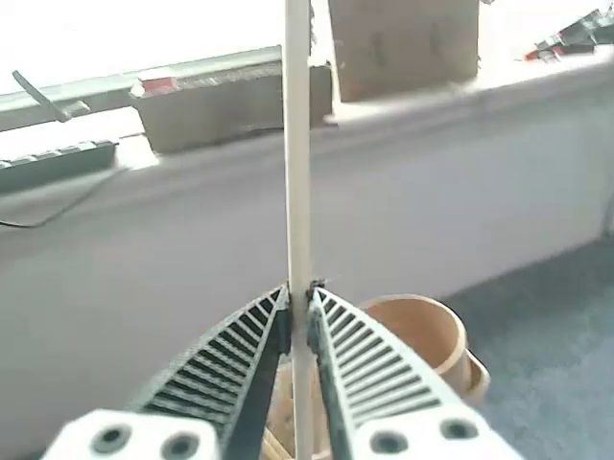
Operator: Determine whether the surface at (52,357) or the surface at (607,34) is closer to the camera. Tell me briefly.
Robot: I'd say the surface at (52,357).
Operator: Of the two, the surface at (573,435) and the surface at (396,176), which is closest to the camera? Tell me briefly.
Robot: Pretty sure it's the surface at (573,435).
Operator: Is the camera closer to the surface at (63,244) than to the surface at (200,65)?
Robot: yep
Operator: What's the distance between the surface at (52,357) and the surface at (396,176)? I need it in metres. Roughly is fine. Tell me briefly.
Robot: Around 0.42 m.
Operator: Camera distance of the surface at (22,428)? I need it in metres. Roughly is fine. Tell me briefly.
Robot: It's roughly 0.45 m from the lens.
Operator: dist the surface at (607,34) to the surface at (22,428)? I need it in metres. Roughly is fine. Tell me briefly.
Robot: roughly 0.86 m
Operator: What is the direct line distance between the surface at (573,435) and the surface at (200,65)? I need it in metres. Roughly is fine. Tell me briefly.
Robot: 0.71 m or so.
